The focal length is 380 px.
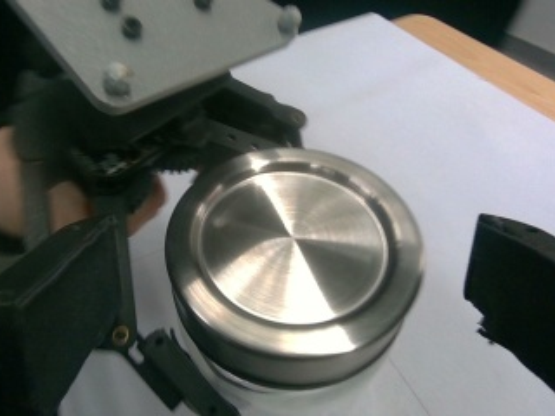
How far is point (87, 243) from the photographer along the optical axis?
81 millimetres

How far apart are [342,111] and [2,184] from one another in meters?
0.329

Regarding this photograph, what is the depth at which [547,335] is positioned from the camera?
85mm

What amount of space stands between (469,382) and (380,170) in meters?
0.186

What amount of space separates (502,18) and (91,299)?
5.645ft

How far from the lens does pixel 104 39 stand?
70 millimetres

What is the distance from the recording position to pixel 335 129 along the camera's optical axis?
15.47 inches

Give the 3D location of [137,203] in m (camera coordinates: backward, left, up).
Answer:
(-0.127, 0.048, 0.001)

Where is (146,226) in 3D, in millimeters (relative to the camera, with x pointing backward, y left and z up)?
(-315, 112, -16)

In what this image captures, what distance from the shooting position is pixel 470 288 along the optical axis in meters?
0.106

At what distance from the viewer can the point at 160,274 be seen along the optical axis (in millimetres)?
288

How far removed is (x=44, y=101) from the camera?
10.3 cm

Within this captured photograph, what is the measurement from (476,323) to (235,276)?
24.0cm

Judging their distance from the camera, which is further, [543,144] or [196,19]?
[543,144]

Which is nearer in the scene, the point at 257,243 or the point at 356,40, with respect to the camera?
the point at 257,243

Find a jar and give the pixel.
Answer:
(273,382)

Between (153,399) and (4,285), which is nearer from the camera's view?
(4,285)

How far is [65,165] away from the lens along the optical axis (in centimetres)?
10.9
